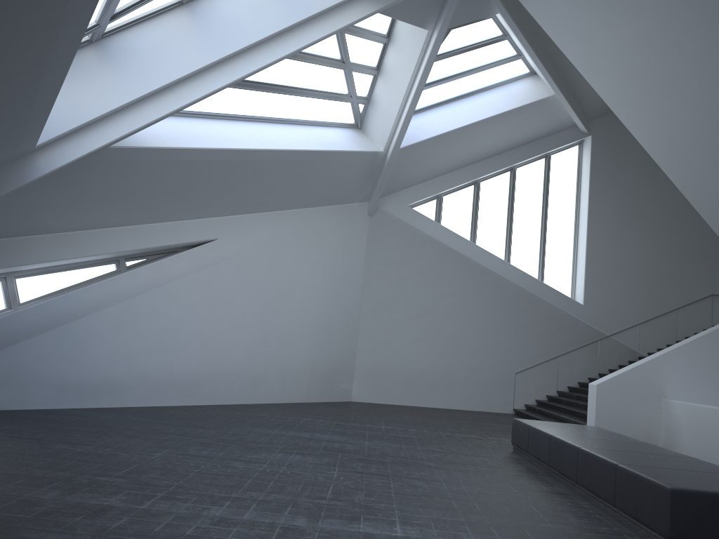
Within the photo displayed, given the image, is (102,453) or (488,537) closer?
(488,537)

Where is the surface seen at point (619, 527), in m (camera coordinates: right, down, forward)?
(2.56, 2.54, 6.12)

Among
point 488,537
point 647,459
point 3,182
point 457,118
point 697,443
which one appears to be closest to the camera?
point 488,537

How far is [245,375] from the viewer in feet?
47.6

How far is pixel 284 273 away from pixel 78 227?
553 centimetres

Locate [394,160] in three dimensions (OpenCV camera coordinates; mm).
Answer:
(1018, -3134, 17871)

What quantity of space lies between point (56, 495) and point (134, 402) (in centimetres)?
688

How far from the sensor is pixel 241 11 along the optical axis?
10.5m

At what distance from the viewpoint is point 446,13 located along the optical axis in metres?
13.7

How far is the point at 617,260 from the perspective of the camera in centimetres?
2114

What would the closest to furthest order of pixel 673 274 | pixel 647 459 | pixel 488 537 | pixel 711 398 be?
pixel 488 537, pixel 647 459, pixel 711 398, pixel 673 274

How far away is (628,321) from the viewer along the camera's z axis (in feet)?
68.9

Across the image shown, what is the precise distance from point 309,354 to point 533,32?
33.6ft

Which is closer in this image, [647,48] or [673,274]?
[647,48]

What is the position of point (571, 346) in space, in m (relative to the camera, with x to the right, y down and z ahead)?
(6.94, 2.51, 20.34)

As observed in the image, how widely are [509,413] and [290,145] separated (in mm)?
11043

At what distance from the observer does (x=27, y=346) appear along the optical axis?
33.5 feet

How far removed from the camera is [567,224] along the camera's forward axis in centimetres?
2148

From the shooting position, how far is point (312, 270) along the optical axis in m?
16.6

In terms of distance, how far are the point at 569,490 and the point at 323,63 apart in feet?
34.2

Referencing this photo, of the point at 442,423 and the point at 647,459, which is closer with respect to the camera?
the point at 647,459

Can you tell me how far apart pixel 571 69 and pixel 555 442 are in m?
13.3

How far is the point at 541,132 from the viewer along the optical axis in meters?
20.5
